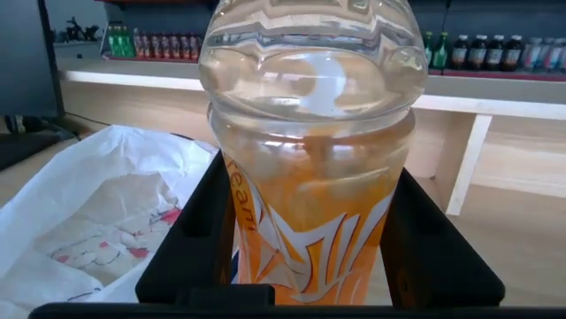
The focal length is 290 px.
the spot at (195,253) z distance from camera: 7 cm.
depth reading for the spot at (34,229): 37 cm.
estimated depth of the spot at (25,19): 51 cm.
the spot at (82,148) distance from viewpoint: 42 cm.
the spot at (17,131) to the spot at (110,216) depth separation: 27 cm.
